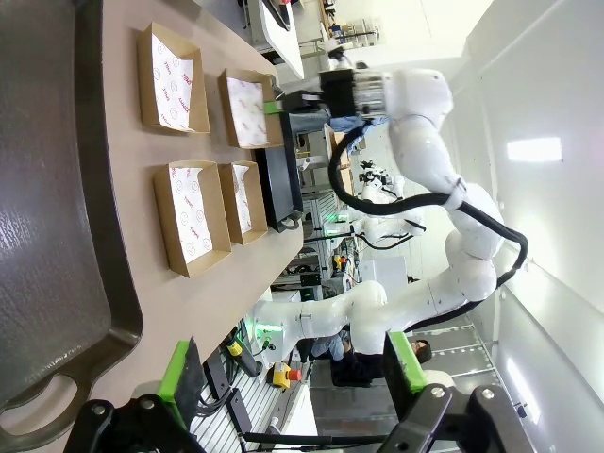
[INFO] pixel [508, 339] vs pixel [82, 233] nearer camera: Pixel [82, 233]
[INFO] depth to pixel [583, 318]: 75.2 inches
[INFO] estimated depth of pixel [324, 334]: 38.5 inches
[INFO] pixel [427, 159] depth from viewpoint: 21.4 inches
